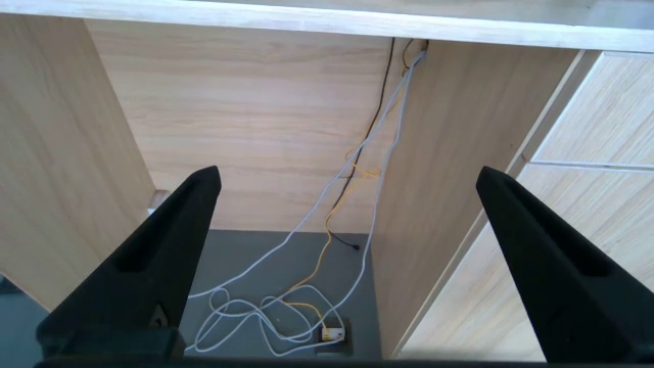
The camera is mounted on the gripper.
What's the depth to the spot at pixel (229, 318)? Approximately 41.5 inches
For this image, determine the depth of the spot at pixel (628, 98). Approximately 12.4 inches
From the camera, how far is the spot at pixel (128, 100)? Approximately 34.1 inches
the depth at the spot at pixel (90, 213)? Approximately 30.6 inches
I need to know: is the spot at pixel (188, 20) nearer the camera than the spot at pixel (291, 256) is? Yes or no? Yes
Check whether the distance from the camera to the spot at pixel (41, 295) exceeds 20 inches. Yes or no? Yes
